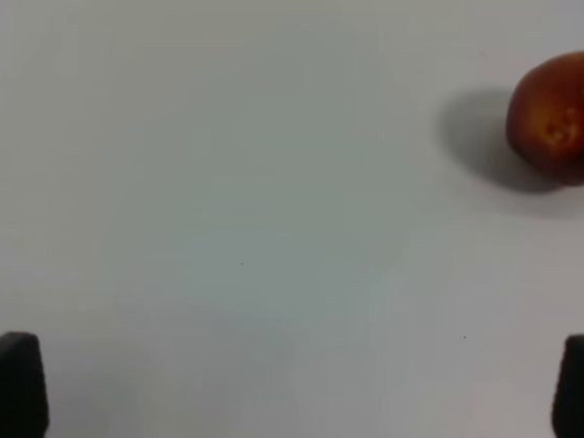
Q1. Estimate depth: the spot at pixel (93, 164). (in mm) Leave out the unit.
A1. 396

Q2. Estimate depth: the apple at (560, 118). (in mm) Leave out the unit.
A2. 354

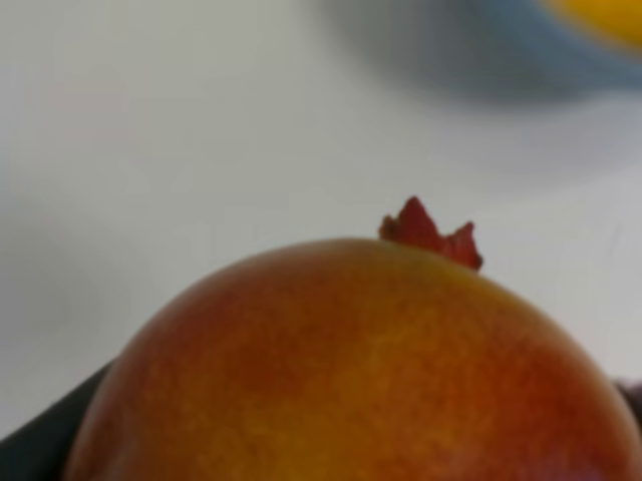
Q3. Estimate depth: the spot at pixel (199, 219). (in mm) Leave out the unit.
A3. 281

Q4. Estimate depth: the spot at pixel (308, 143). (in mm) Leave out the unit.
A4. 287

